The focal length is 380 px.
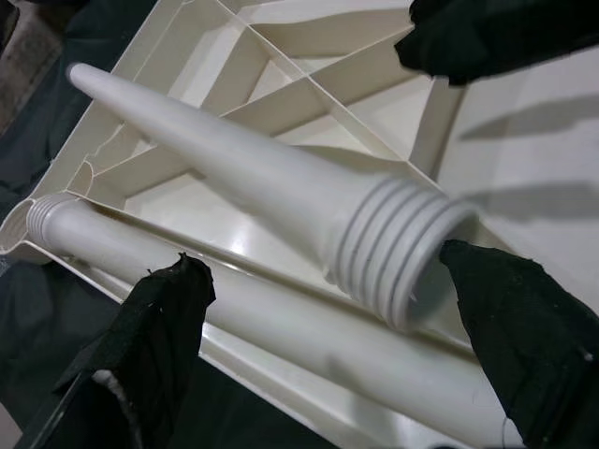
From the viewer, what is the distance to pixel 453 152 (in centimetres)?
17.5

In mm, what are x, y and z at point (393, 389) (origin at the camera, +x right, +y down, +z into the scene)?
(35, 63, 144)

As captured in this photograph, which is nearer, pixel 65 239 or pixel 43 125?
pixel 65 239

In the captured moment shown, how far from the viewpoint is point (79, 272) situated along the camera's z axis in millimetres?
263

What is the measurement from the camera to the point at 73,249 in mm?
256

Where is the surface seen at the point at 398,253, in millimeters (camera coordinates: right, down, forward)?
(27, 9, 109)

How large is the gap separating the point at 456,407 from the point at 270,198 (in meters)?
0.105

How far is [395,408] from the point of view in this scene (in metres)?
0.148

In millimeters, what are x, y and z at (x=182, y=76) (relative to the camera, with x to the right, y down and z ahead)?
(-104, -128, 327)

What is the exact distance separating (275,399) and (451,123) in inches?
6.02

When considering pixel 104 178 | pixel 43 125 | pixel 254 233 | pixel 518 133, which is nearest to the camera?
pixel 518 133

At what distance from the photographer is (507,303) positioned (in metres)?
0.073

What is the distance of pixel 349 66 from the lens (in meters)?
0.205

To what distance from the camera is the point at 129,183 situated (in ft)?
0.937

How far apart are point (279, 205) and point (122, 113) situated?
15.2cm

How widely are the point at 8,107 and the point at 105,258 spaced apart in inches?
17.21

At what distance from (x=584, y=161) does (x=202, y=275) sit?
143mm

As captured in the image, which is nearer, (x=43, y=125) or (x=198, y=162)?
(x=198, y=162)

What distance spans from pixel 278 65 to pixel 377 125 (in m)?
0.103

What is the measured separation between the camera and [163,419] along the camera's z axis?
7.2 cm

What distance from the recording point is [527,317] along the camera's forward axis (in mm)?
67

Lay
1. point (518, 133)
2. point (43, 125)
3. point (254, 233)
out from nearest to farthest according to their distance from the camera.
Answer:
point (518, 133) → point (254, 233) → point (43, 125)

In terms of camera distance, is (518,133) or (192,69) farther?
(192,69)
